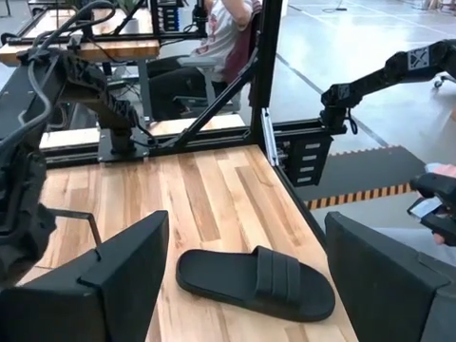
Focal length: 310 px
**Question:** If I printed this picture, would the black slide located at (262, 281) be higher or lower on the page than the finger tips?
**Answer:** lower

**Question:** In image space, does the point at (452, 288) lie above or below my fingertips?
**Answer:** below

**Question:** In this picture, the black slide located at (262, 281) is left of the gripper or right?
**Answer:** right

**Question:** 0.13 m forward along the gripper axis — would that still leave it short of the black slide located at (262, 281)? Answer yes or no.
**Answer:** yes

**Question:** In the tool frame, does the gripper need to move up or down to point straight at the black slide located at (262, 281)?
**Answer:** down

